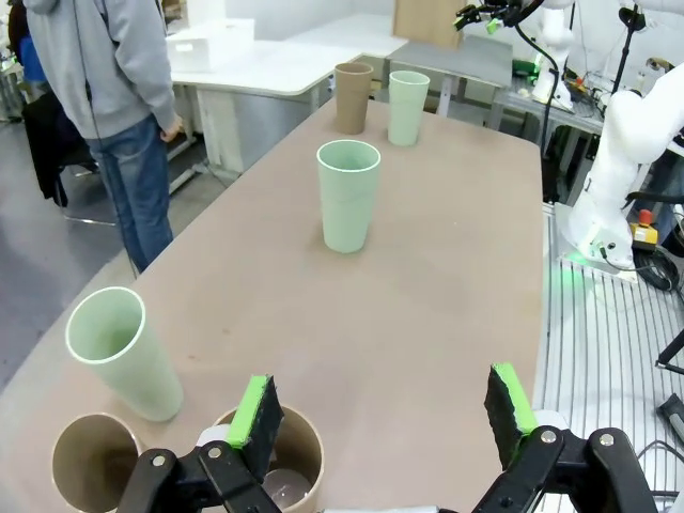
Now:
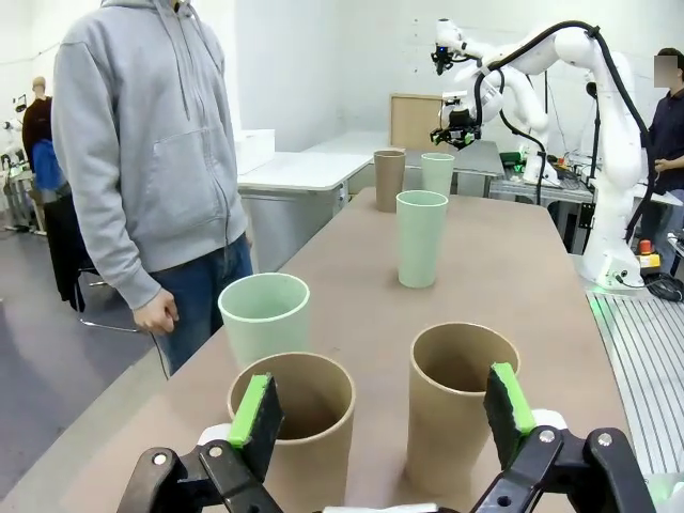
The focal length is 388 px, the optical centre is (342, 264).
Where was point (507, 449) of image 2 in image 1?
on the gripper
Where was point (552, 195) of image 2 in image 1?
[560, 118]
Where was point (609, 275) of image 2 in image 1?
[594, 244]
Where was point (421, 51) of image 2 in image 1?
out of view
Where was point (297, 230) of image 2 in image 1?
[287, 117]
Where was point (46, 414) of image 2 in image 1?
[28, 317]
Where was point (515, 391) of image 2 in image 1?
on the gripper
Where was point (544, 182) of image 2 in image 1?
[554, 103]
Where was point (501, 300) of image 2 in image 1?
[437, 283]
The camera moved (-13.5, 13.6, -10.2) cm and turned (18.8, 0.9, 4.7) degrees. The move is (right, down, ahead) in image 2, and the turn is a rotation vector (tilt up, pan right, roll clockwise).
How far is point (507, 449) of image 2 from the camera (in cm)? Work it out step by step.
Same point in image 1: it moves with the camera, so can't triangulate
Estimated depth ≈ 9.9 cm
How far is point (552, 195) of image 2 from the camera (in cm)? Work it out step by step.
Same point in image 1: (560, 118)
Lens distortion: too large to triangulate
Estimated depth ≈ 192.4 cm
